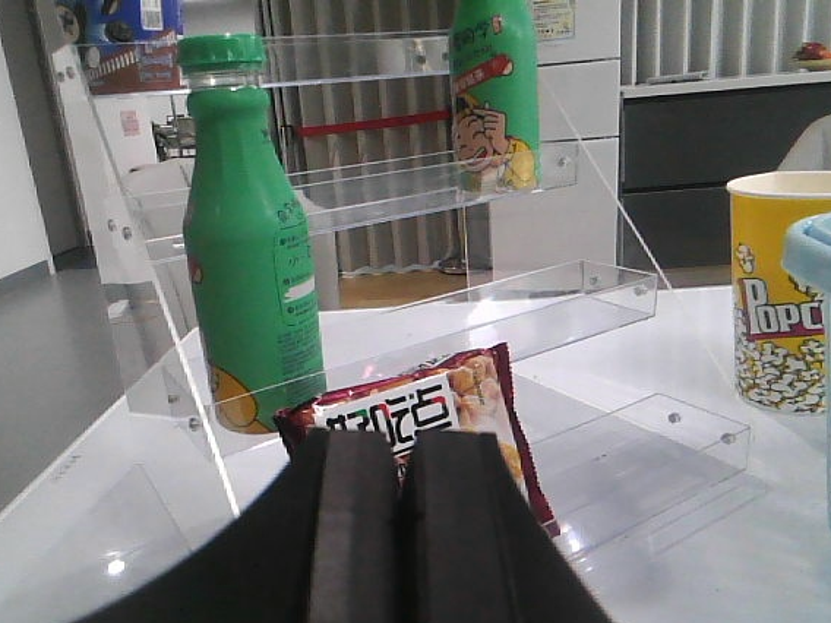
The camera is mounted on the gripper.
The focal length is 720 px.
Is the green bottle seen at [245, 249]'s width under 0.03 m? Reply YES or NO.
NO
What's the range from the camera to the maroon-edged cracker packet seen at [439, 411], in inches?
15.3 in
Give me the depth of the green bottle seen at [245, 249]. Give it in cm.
36.1 cm
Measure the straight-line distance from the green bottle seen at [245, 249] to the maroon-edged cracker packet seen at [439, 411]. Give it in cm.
13.4 cm
